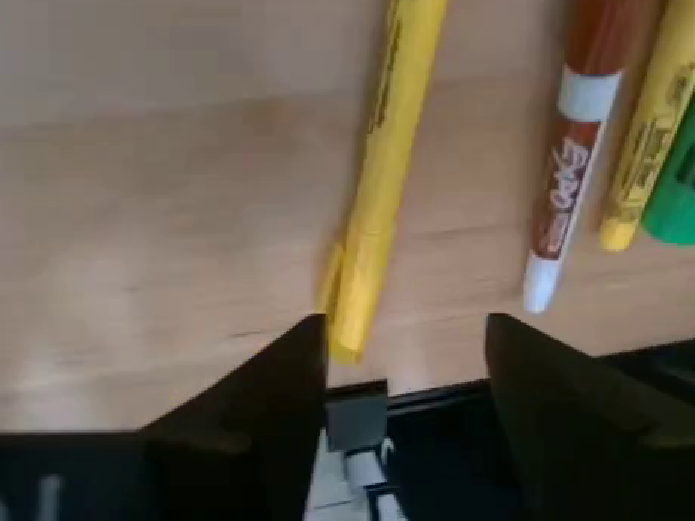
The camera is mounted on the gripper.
Question: If this photo were mirrored by mistake, on which side of the yellow marker @ (390, 144) would the brown-and-white marker @ (573, 144) appear, left or right?
Answer: left

Question: Sweeping the yellow marker @ (390, 144) away from the brown-and-white marker @ (573, 144) means moving it which way in the image, right or left?
Answer: left

